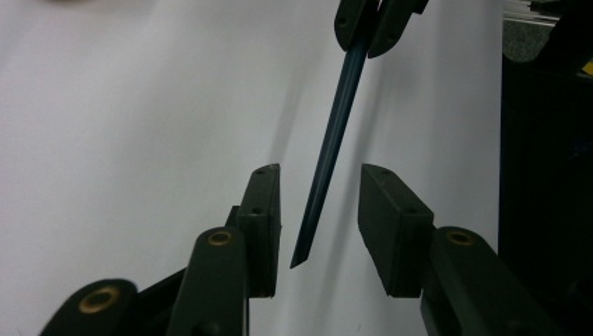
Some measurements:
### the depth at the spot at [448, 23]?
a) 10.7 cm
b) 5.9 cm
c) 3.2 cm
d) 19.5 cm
d

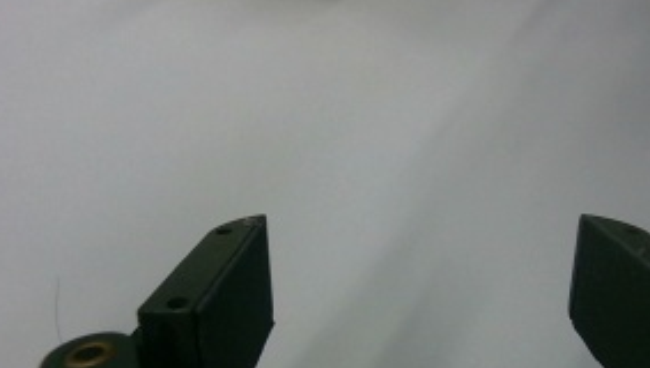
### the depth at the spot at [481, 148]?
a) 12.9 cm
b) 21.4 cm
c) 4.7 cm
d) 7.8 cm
b

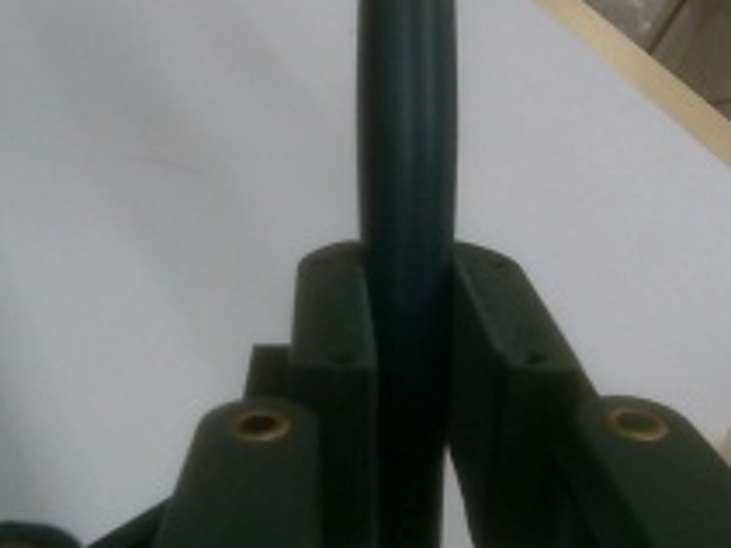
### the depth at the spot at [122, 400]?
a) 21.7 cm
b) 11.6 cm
a

